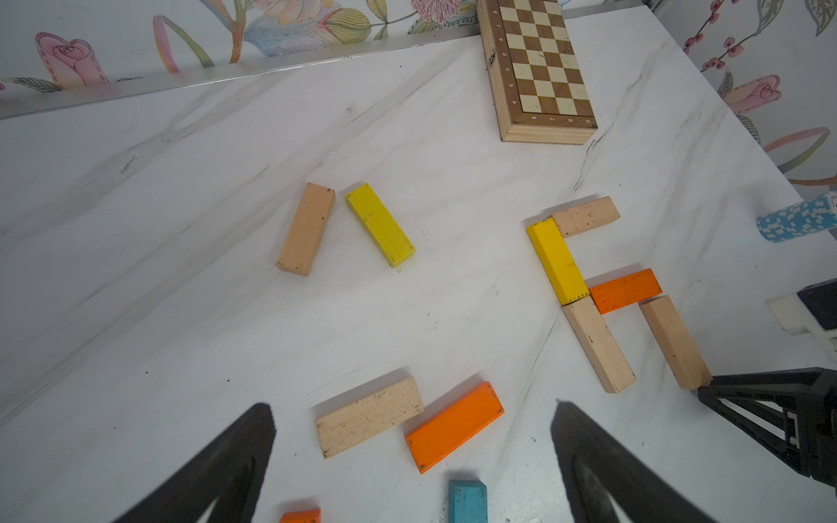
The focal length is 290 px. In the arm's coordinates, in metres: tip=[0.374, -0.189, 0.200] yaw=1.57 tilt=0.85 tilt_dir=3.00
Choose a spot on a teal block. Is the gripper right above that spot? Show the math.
Teal block: pixel (469, 493)
Going straight down, the gripper lands at: (385, 392)
Gap right in the image: about 0.071 m
Gap up in the image: about -0.073 m
Image right, in the arm's axes = (cos(yaw), sin(yaw)) = (cos(1.57), sin(1.57)) = (0.001, 1.000)
Image up, in the arm's axes = (-sin(yaw), cos(yaw)) = (-1.000, 0.001)
Move = gap right * image right + gap up * image up = 0.071 * (0.001, 1.000) + (-0.073) * (-1.000, 0.001) = (0.073, 0.071) m
Goal = tip + move = (0.374, -0.189) + (0.073, 0.071) = (0.447, -0.118) m
Distance to move = sqrt(0.073^2 + 0.071^2) = 0.102 m
Lined up (within 0.02 m)? 0.102 >= 0.02, so no
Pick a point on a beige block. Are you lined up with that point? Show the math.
Beige block: pixel (385, 409)
Going straight down, the gripper lands at: (385, 392)
Gap right in the image: about 0.000 m
Gap up in the image: about -0.013 m
Image right, in the arm's axes = (cos(yaw), sin(yaw)) = (cos(1.57), sin(1.57)) = (0.001, 1.000)
Image up, in the arm's axes = (-sin(yaw), cos(yaw)) = (-1.000, 0.001)
Move = gap right * image right + gap up * image up = 0.000 * (0.001, 1.000) + (-0.013) * (-1.000, 0.001) = (0.013, 0.000) m
Goal = tip + move = (0.374, -0.189) + (0.013, 0.000) = (0.387, -0.189) m
Distance to move = sqrt(0.013^2 + 0.000^2) = 0.013 m
Lined up (within 0.02 m)? 0.013 < 0.02, so yes
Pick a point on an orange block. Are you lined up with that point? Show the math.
Orange block: pixel (454, 426)
Going straight down, the gripper lands at: (385, 392)
Gap right in the image: about 0.061 m
Gap up in the image: about -0.026 m
Image right, in the arm's axes = (cos(yaw), sin(yaw)) = (cos(1.57), sin(1.57)) = (0.001, 1.000)
Image up, in the arm's axes = (-sin(yaw), cos(yaw)) = (-1.000, 0.001)
Move = gap right * image right + gap up * image up = 0.061 * (0.001, 1.000) + (-0.026) * (-1.000, 0.001) = (0.026, 0.061) m
Goal = tip + move = (0.374, -0.189) + (0.026, 0.061) = (0.400, -0.128) m
Distance to move = sqrt(0.026^2 + 0.061^2) = 0.066 m
Lined up (within 0.02 m)? 0.066 >= 0.02, so no
